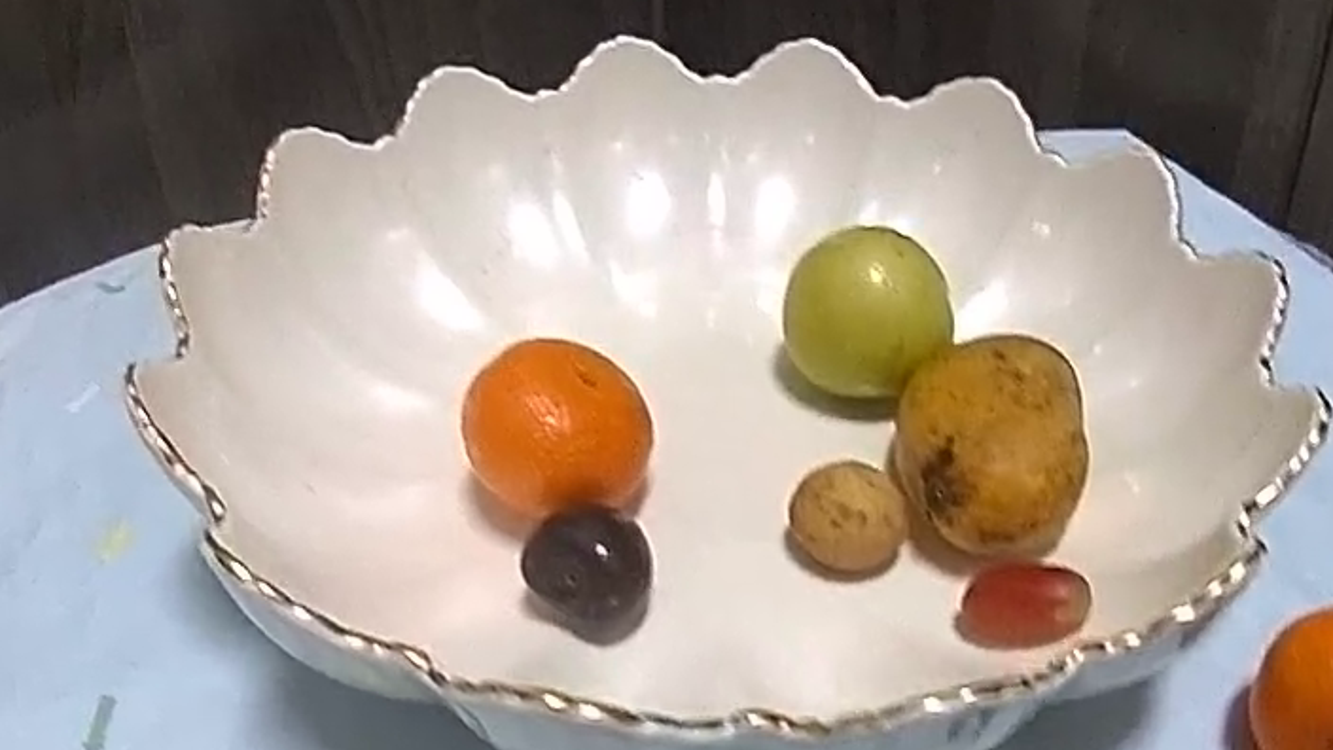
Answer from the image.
For the white scalloped bowl at <635, 207> versus the dark blue fruit at <591, 557> in the camera frame, the vertical direction is up.
Against the dark blue fruit at <591, 557>, in depth from the camera, the white scalloped bowl at <635, 207> is farther.
